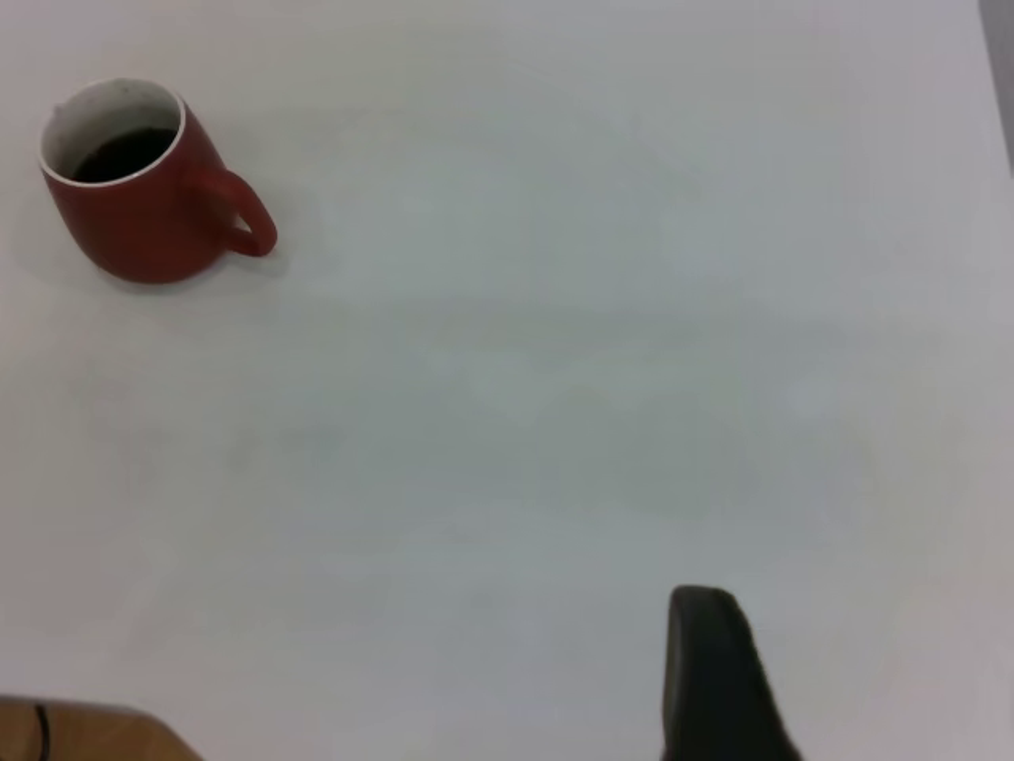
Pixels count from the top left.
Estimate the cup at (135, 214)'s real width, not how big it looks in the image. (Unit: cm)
9.8 cm
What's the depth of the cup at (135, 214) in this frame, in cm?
52.3 cm
